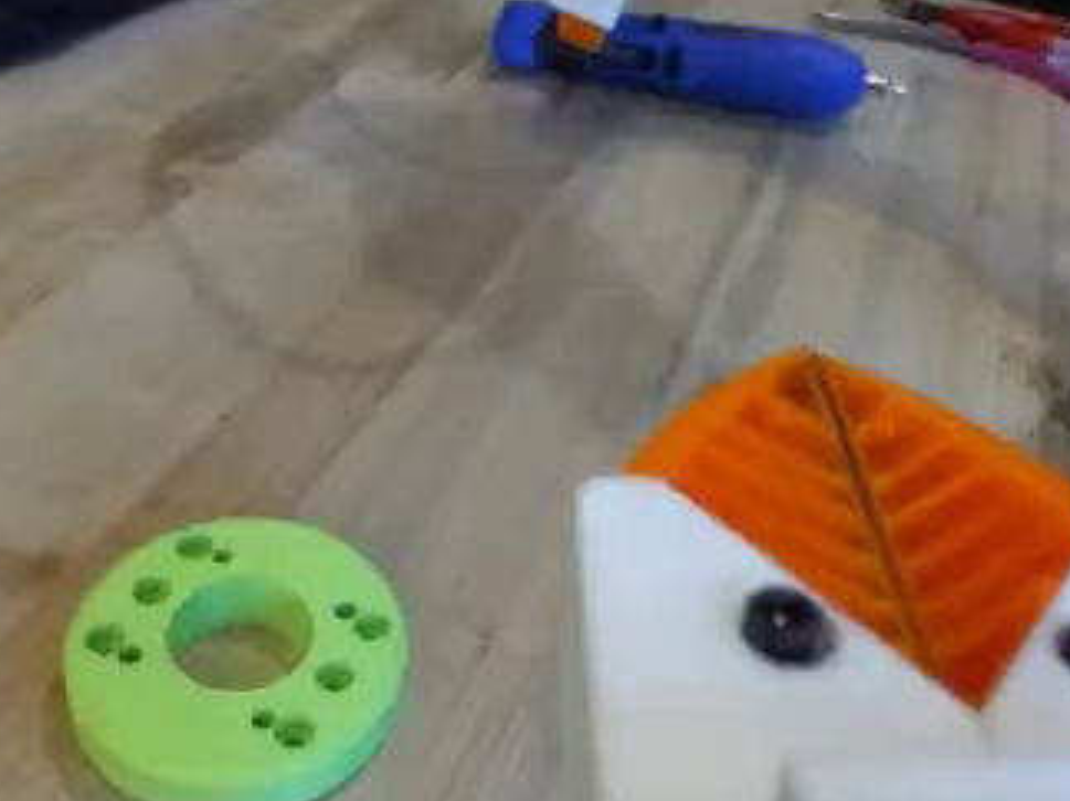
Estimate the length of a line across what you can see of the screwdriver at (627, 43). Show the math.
Actual span: about 20.3 cm
Edges: (499, 18), (866, 92)
Span in pixels = sqrt((866 - 499)^2 + (92 - 18)^2) = 374 px
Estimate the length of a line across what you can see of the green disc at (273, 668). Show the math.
Actual span: about 8.6 cm
Edges: (64, 668), (405, 668)
Span in pixels = 405 - 64 = 341 px
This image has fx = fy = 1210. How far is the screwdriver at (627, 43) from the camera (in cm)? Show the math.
Distance = focal length * actual span / span in pixels = 1210 * 20.3 / 374 = 65.7 cm
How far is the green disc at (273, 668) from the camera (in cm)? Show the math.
Distance = focal length * actual span / span in pixels = 1210 * 8.6 / 341 = 30.5 cm
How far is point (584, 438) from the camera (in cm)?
43.2
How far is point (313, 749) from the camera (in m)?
0.296
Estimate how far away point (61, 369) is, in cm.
42.4
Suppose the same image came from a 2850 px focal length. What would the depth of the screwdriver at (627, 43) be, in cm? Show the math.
Distance = focal length * actual span / span in pixels = 2850 * 20.3 / 374 = 154.7 cm
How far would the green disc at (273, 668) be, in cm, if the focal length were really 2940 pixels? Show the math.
Distance = focal length * actual span / span in pixels = 2940 * 8.6 / 341 = 74.1 cm
